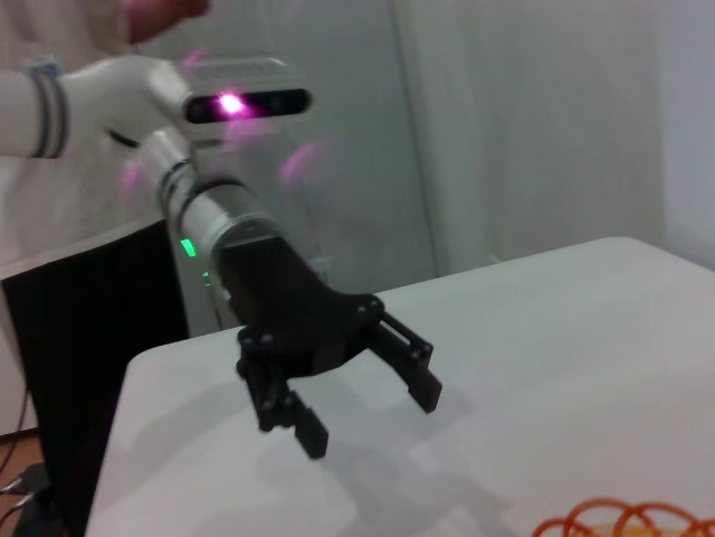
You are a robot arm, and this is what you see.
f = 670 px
By how much does the camera's distance to the spot at (561,107) exceed its distance to the spot at (296,496)?
(A) 28.8 cm
(B) 57.0 cm

(B) 57.0 cm

By how much does the camera's distance to the dark cabinet at (89,336) exceed its distance to the spot at (651,162)?
(A) 33.9 cm
(B) 19.2 cm

(A) 33.9 cm

By how much does the camera's distance to the spot at (457,235) exceed its distance to the spot at (63,271)?
(A) 32.8 cm
(B) 57.8 cm
(C) 18.7 cm
(D) 10.6 cm

(B) 57.8 cm

i need the depth for the spot at (122,225)
(A) 476.1 cm
(B) 114.7 cm
(C) 970.0 cm
(D) 233.7 cm

(B) 114.7 cm

How much distance separates the camera from the spot at (589,131)?
(A) 52.9 cm
(B) 97.8 cm

(B) 97.8 cm

In the actual world, the spot at (296,496) is how far from the dark cabinet at (89,336)?
(A) 136.6 cm
(B) 84.4 cm

(B) 84.4 cm

